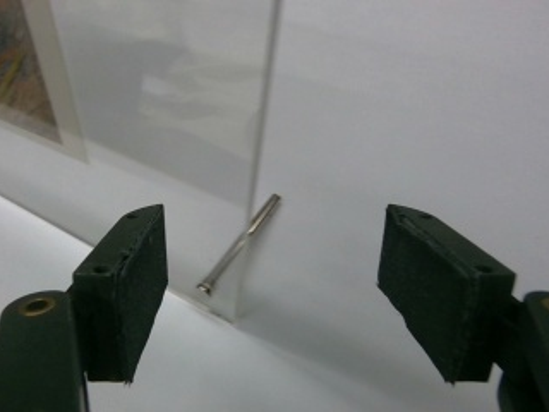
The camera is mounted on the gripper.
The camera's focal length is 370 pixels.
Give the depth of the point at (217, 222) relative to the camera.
It's about 191mm away.
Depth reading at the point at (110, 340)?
Looks like 67mm.
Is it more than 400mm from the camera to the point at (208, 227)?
nope
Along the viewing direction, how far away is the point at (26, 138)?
Roughly 224mm.
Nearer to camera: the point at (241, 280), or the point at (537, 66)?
Going with the point at (241, 280).
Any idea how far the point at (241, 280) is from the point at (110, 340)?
Approximately 107mm.
